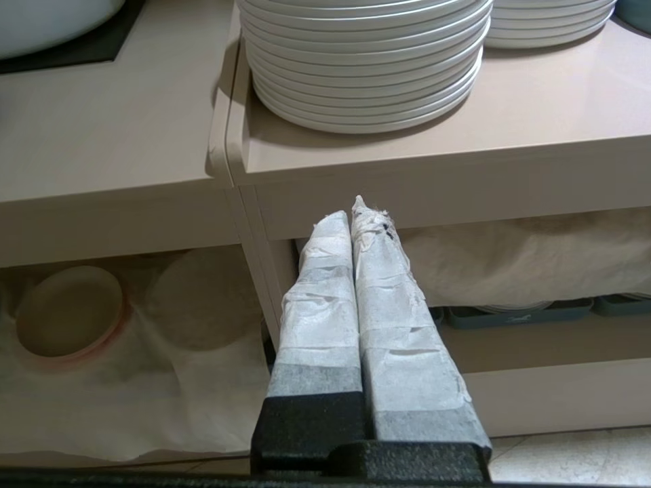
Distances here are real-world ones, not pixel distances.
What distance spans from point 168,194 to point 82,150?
0.116 metres

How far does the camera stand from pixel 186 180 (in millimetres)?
381

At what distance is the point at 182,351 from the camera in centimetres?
73.6

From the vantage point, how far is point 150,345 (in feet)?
2.486

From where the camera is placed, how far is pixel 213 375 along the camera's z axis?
2.386 feet

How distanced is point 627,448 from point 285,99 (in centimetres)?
112.8

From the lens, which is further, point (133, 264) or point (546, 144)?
point (133, 264)

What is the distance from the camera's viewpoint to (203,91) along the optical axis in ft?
1.593

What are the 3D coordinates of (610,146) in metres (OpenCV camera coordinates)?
(0.253, -0.087, 0.388)

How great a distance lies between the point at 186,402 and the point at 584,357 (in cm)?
68.8

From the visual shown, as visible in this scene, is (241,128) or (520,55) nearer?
(241,128)

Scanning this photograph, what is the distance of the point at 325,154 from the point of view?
1.287ft

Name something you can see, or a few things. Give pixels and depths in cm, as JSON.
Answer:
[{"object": "white cloth", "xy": [83, 400], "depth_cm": 72.7}, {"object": "pink-rimmed plate", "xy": [69, 308], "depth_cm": 80.6}]

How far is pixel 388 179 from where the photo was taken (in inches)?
15.63

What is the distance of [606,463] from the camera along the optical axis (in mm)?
988

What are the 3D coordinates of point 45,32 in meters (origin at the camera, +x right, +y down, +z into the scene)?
(-0.379, -0.286, 0.570)

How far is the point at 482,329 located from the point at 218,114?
620mm

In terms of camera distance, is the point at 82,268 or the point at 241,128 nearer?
the point at 241,128
